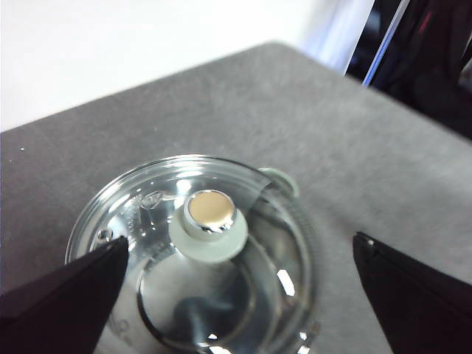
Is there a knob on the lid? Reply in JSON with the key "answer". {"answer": "yes"}
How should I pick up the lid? Grip the central knob and lift gently.
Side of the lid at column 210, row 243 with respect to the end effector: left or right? left
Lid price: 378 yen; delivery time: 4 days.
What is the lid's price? 378 yen
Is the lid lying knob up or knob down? The lid is lying with its knob facing up.
